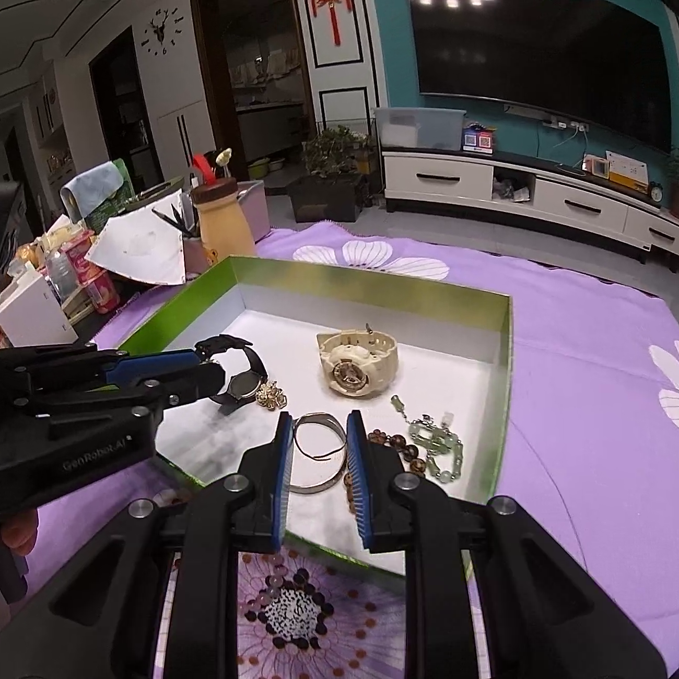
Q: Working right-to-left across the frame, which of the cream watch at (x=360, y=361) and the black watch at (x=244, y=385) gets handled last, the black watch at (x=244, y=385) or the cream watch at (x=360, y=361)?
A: the black watch
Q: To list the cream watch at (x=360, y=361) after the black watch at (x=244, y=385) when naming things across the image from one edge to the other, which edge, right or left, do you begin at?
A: left
